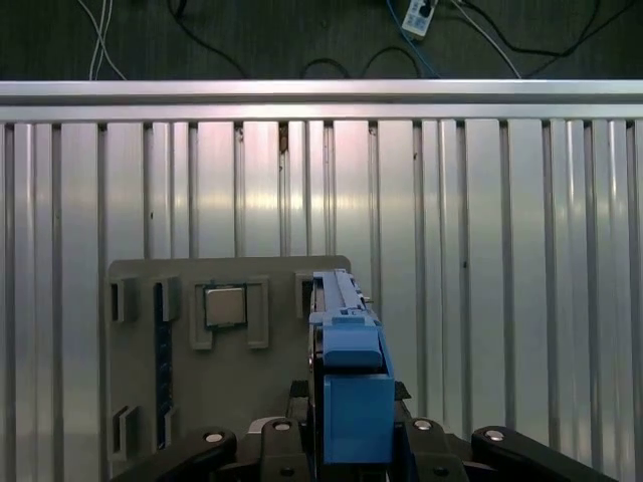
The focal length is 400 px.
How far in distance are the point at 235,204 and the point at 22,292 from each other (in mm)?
201

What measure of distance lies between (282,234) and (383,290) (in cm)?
10.2

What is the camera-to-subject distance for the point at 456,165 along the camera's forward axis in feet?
1.178

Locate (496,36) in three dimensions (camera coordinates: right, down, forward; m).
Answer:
(0.551, -0.648, 1.223)

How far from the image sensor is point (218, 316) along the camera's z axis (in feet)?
1.085

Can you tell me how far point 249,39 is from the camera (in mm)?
1190

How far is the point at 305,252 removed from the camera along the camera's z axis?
1.154 ft

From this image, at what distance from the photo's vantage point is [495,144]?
36.0 cm

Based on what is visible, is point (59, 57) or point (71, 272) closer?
point (71, 272)

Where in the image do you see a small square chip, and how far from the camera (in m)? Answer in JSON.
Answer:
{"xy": [226, 306], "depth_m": 0.332}

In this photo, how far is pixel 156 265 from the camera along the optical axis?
0.340m

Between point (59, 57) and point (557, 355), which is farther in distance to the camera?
point (59, 57)

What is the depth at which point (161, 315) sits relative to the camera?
1.065 feet

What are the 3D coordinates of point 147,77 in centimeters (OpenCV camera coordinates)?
(-51.5, -50.3, 118.4)

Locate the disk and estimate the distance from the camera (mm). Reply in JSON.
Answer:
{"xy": [347, 373], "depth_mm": 117}

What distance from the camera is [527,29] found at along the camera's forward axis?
1228mm

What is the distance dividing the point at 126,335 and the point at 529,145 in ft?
1.297

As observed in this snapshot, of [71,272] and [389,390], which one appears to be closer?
[389,390]

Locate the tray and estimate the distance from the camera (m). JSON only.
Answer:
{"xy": [232, 403], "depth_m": 0.340}

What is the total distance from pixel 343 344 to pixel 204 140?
28.7 centimetres
